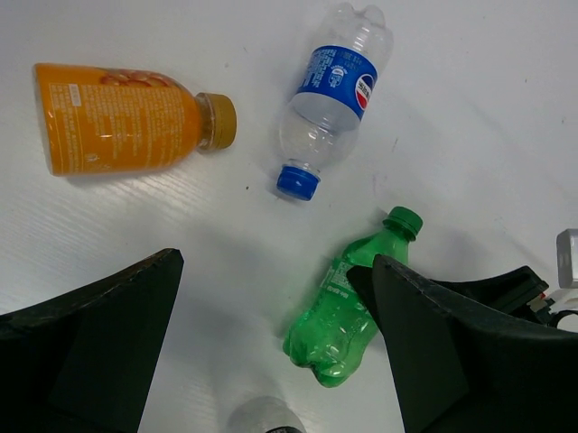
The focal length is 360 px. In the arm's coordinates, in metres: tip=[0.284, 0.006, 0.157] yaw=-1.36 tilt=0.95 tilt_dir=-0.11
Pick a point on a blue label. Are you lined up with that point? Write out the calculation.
Blue label: at (340, 74)
Where the gripper would land, going straight down: (208, 241)
Offset right in the picture ~ 0.083 m
Offset up in the picture ~ 0.123 m
Picture right, in the arm's axes = (cos(yaw), sin(yaw)) = (cos(-1.36), sin(-1.36)) = (0.209, -0.978)
Picture up, in the arm's axes = (-sin(yaw), cos(yaw)) = (0.978, 0.209)
Move = offset right * picture right + offset up * picture up = 0.083 * (0.209, -0.978) + 0.123 * (0.978, 0.209) = (0.138, -0.055) m
New position = tip + move = (0.284, 0.006) + (0.138, -0.055) = (0.422, -0.049) m
Length of the move = sqrt(0.138**2 + (-0.055)**2) = 0.149 m
Lined up (within 0.02 m)? 0.149 >= 0.02, so no
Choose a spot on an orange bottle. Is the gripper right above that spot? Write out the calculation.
Orange bottle: at (111, 119)
Where the gripper would land, going straight down: (208, 241)
Offset right in the picture ~ -0.067 m
Offset up in the picture ~ 0.071 m
Picture right, in the arm's axes = (cos(yaw), sin(yaw)) = (cos(-1.36), sin(-1.36)) = (0.209, -0.978)
Picture up, in the arm's axes = (-sin(yaw), cos(yaw)) = (0.978, 0.209)
Move = offset right * picture right + offset up * picture up = -0.067 * (0.209, -0.978) + 0.071 * (0.978, 0.209) = (0.055, 0.080) m
New position = tip + move = (0.284, 0.006) + (0.055, 0.080) = (0.339, 0.086) m
Length of the move = sqrt(0.055**2 + 0.080**2) = 0.097 m
Lined up (within 0.02 m)? 0.097 >= 0.02, so no
